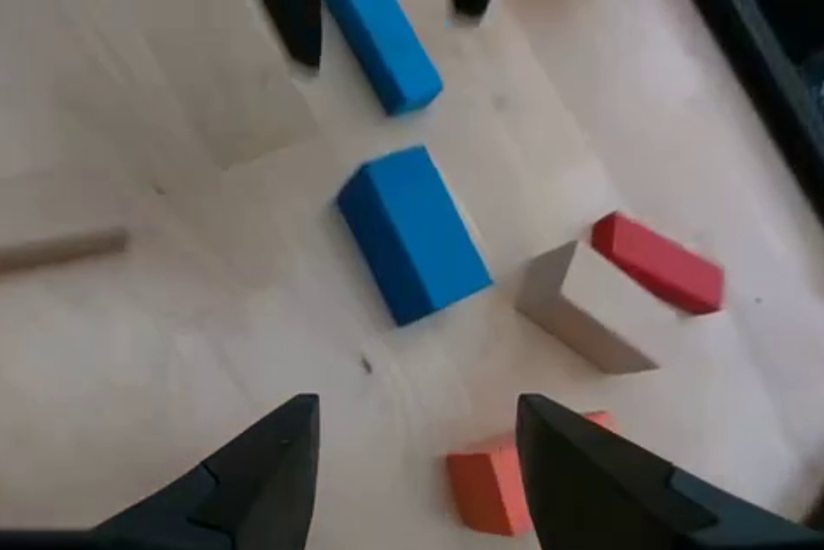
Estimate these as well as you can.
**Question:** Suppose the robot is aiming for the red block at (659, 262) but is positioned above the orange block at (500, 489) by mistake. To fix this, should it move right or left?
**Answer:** right

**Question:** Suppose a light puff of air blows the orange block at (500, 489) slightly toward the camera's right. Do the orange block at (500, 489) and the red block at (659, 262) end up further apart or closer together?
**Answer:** closer together

